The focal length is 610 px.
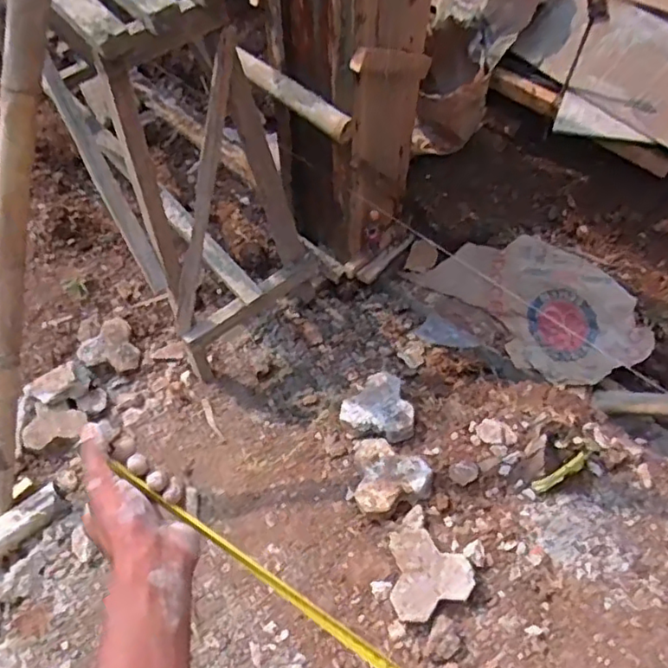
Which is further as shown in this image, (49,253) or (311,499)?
(49,253)

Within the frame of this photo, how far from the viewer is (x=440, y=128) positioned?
194.0cm

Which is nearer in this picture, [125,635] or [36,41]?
[125,635]

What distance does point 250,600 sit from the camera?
1.405 meters

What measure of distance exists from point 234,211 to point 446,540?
57.34 inches

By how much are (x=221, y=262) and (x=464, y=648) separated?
1.222 meters

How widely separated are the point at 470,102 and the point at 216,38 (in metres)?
0.853

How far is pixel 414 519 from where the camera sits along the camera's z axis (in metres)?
1.438

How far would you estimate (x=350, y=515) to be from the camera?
148.4 cm

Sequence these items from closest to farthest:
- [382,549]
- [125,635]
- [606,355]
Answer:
[125,635], [382,549], [606,355]

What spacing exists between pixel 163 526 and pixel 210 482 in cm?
120.5

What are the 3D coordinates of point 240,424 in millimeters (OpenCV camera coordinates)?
(-281, 270, 1831)

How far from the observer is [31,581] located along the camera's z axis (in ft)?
5.236

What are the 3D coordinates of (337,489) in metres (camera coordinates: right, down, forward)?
(0.010, 0.387, 1.527)

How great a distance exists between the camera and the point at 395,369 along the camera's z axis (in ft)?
6.634

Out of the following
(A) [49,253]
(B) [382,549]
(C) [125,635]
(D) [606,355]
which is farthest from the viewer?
(A) [49,253]

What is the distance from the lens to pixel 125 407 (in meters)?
1.934

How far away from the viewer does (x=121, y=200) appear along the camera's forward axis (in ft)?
5.133

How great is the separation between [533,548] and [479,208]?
1.107 m

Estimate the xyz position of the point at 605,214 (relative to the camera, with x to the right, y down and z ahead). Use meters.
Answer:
(0.837, -0.370, 1.890)

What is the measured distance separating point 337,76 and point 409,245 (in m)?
0.683

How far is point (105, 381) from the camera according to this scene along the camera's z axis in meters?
2.026
